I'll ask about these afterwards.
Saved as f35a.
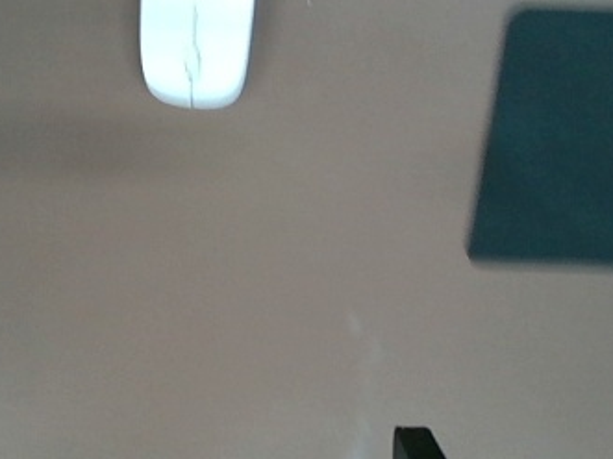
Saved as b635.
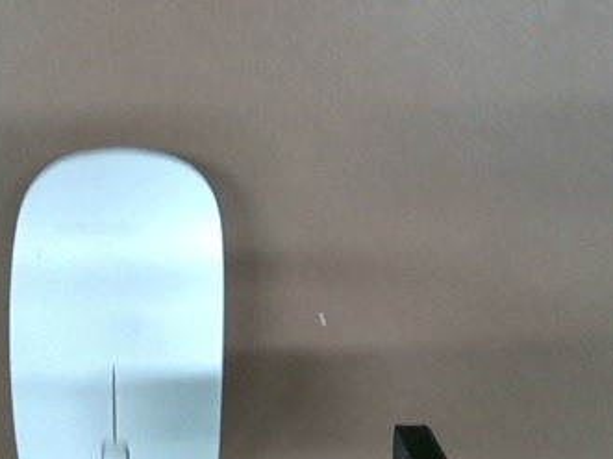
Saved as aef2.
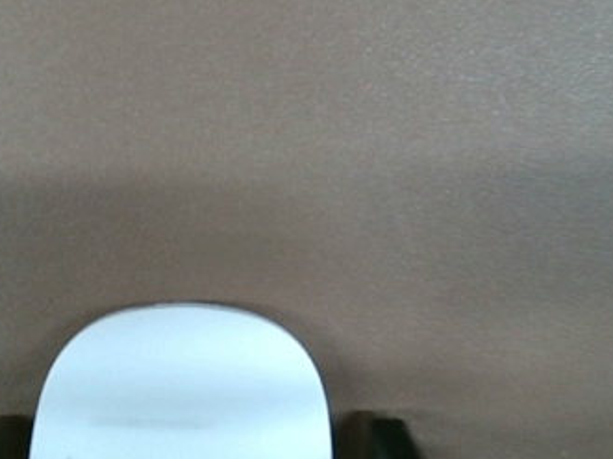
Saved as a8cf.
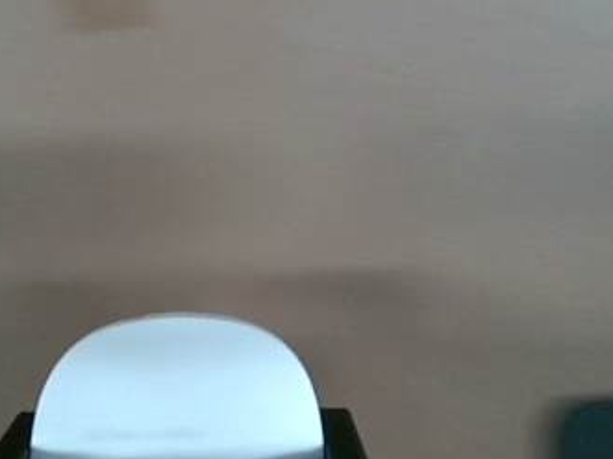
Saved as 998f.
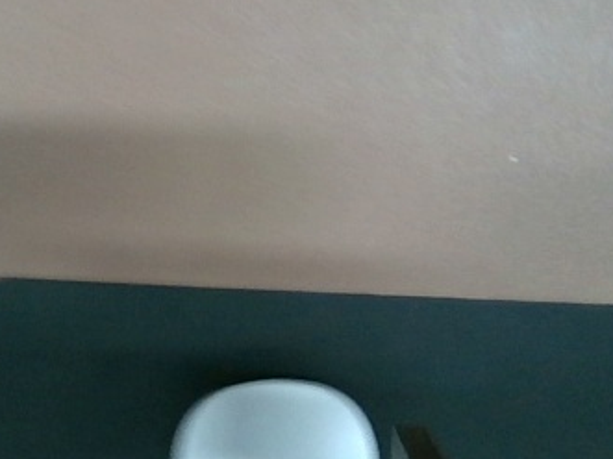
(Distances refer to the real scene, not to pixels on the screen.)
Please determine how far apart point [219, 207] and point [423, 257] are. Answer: around 0.062 m
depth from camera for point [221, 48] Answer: around 0.201 m
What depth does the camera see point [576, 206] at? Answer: around 0.221 m
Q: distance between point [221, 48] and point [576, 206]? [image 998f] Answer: around 0.114 m
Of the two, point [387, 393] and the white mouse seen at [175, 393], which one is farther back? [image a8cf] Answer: point [387, 393]
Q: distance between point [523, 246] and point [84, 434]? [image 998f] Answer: around 0.144 m
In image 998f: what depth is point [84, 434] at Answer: around 0.220 m
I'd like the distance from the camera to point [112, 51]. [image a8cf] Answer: around 0.196 m
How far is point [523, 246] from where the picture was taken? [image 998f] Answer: around 0.222 m
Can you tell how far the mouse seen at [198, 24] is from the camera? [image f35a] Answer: around 0.367 m
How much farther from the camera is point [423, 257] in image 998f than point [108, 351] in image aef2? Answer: 0.082 m
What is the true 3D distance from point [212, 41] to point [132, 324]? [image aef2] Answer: around 0.059 m
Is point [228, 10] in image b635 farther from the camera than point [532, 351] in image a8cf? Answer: no
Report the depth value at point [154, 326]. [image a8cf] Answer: around 0.143 m
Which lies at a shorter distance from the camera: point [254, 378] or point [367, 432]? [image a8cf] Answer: point [254, 378]
